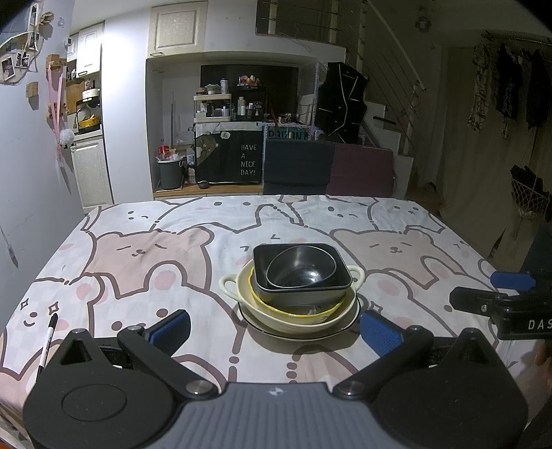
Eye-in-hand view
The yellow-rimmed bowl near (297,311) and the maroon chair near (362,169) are 6.9 feet apart.
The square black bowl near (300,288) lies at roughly 1.1 feet from the camera.
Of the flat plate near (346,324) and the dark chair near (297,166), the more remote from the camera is the dark chair.
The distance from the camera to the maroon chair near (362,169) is 7.0 feet.
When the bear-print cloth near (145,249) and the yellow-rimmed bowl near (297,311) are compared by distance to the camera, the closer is the yellow-rimmed bowl.
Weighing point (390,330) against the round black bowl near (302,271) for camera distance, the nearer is point (390,330).
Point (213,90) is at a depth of 6.2 feet.
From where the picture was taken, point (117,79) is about 4.9 feet away.
